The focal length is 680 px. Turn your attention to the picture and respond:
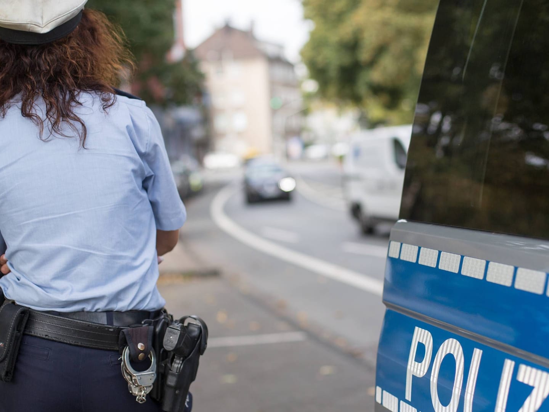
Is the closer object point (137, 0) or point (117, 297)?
point (117, 297)

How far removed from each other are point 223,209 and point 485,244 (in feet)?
71.0

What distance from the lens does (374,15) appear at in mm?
19437

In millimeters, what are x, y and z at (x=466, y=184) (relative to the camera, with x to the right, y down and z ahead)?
(696, -80, 2434)

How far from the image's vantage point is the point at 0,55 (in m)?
1.91

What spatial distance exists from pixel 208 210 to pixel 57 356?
70.6 ft

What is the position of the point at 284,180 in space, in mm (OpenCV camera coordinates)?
(348, -898, 24056)

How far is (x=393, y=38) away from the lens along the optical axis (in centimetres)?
1902

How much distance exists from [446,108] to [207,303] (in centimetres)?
584

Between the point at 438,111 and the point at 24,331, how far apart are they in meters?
1.49

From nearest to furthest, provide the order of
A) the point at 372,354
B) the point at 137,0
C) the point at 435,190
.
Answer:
1. the point at 435,190
2. the point at 372,354
3. the point at 137,0

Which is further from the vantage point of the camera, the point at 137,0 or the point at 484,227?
the point at 137,0

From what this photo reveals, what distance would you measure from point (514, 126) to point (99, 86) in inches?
75.3

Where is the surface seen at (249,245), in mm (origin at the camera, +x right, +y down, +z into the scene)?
(-498, 783, 13638)

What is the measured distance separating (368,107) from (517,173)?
94.2ft

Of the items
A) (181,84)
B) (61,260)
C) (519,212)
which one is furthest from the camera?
(181,84)

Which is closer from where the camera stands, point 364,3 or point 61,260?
point 61,260

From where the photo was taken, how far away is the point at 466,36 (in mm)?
2218

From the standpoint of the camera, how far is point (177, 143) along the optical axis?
203 ft

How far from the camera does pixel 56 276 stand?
1.81 m

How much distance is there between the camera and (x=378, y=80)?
70.5ft

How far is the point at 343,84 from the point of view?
29395mm

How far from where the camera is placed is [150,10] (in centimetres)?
1967
